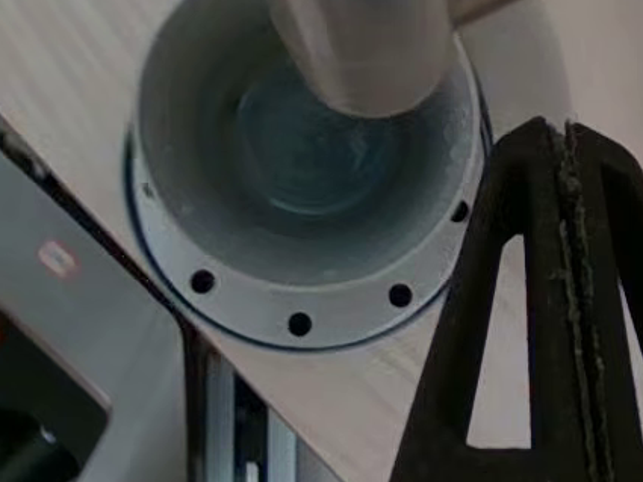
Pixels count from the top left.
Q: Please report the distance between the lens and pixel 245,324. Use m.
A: Around 0.329 m.
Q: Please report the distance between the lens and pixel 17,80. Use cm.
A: Its depth is about 38.0 cm.
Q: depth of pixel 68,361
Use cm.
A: About 92.9 cm from the camera.
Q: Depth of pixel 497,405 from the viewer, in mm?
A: The depth is 378 mm.
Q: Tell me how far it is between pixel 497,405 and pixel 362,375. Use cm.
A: Approximately 5.4 cm.
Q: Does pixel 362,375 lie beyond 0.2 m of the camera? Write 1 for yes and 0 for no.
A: 1
